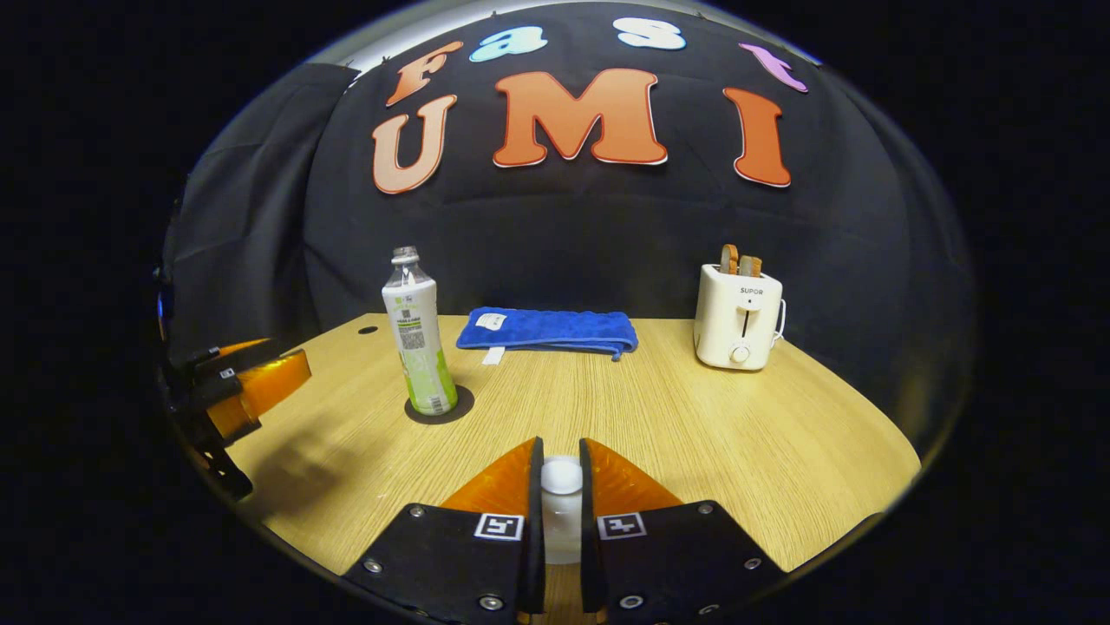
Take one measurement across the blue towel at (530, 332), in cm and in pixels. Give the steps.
Real size ≈ 32.4 cm
Edge pixels: (463, 330), (636, 337)
Size in the image = √((636 - 463)² + (337 - 330)²) = 173 px
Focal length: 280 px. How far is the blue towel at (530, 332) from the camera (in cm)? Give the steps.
Depth = focal length × real size / size in the image = 280 × 32.4 / 173 = 52.4 cm
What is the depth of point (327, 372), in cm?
34.7
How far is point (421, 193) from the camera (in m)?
0.545
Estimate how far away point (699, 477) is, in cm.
18.3
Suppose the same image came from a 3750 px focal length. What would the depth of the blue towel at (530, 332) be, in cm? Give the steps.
Depth = focal length × real size / size in the image = 3750 × 32.4 / 173 = 702.3 cm
